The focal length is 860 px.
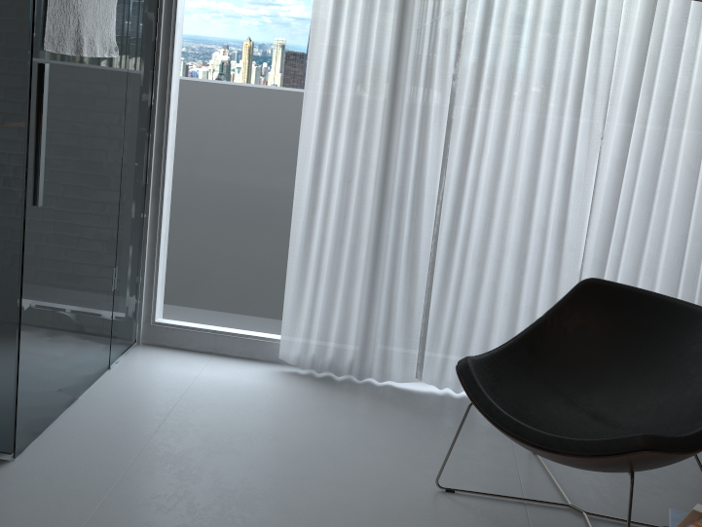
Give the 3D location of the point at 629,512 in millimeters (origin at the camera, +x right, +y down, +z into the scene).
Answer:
(762, 680, 2454)

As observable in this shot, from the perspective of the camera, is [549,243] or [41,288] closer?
[41,288]

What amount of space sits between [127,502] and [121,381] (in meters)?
0.94

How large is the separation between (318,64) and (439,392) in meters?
1.49

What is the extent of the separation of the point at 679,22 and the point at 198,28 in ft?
6.43

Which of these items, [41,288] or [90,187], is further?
[90,187]

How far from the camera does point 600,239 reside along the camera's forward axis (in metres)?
3.58

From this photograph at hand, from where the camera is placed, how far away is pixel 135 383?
3.49 m

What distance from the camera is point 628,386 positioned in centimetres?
298

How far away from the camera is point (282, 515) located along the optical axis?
2.66 metres

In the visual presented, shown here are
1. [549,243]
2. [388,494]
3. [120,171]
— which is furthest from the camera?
[549,243]

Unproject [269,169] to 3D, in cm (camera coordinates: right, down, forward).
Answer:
(-36, -42, 376)

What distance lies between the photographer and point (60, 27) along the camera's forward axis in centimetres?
262

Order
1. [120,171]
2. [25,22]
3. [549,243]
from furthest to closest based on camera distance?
[549,243]
[120,171]
[25,22]

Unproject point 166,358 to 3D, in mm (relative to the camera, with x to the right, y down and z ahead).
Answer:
(-815, 419, 3789)

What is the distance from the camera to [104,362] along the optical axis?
353 cm

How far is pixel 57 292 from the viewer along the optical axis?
2.93 meters

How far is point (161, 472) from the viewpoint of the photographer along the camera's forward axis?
282cm

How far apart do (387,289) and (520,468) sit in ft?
3.04

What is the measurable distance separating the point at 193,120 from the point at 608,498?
2234 mm

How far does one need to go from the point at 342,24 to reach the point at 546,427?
5.81 feet

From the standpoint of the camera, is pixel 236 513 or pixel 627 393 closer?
pixel 236 513

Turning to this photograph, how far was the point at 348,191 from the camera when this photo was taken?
3.59m
